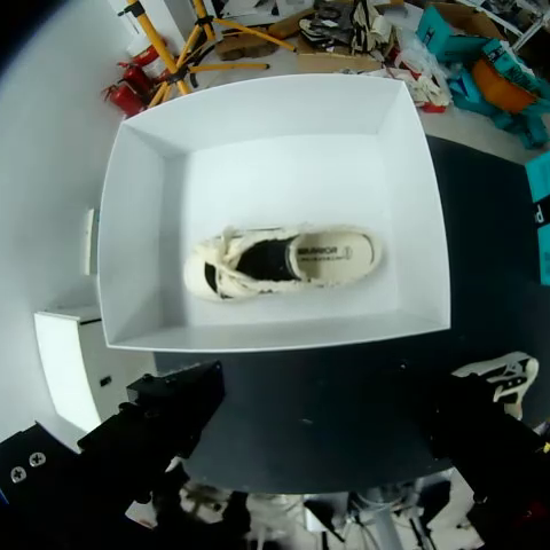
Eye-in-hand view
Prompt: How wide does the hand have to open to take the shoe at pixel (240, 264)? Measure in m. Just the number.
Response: 0.068

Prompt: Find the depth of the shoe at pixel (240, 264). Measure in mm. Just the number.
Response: 286

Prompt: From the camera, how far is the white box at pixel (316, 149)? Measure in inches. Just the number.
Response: 13.4

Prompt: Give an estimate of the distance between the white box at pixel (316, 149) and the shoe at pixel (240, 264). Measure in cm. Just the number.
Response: 21.5

